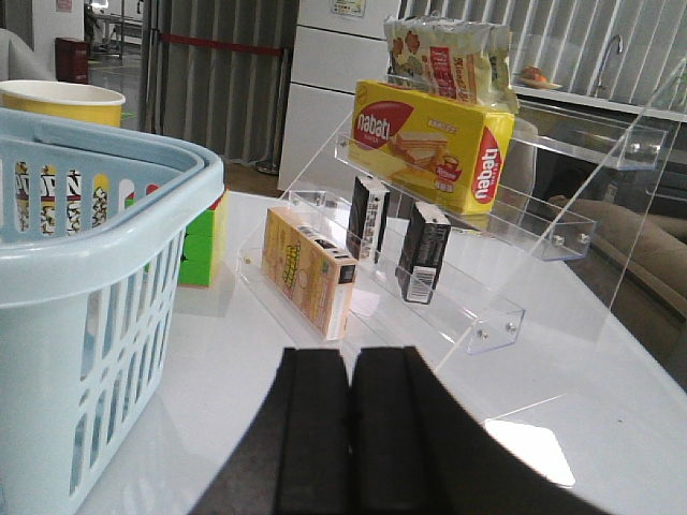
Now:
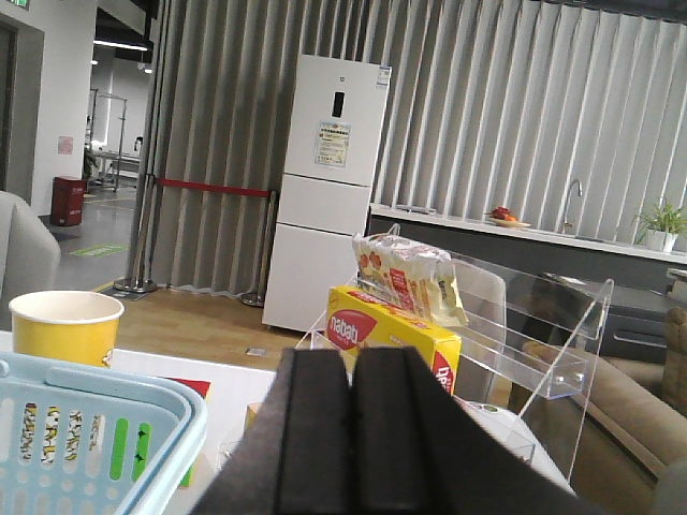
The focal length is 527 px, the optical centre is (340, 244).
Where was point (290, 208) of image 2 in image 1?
[304, 66]
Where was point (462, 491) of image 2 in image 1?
on the gripper
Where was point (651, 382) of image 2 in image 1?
[679, 235]
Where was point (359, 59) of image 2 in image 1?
out of view
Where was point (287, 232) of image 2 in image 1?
[301, 93]
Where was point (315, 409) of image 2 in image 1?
on the gripper
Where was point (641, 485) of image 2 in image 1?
[664, 324]
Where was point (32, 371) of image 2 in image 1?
[20, 126]
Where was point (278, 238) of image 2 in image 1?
[292, 100]
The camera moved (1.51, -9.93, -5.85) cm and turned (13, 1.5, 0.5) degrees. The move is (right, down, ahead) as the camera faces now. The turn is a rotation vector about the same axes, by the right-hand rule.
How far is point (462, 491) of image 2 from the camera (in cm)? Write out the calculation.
Same point in image 1: it moves with the camera, so can't triangulate
Depth by eye ≈ 7.0 cm
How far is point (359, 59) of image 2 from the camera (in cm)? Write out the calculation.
Same point in image 1: out of view, so can't triangulate
Depth by eye ≈ 437.5 cm
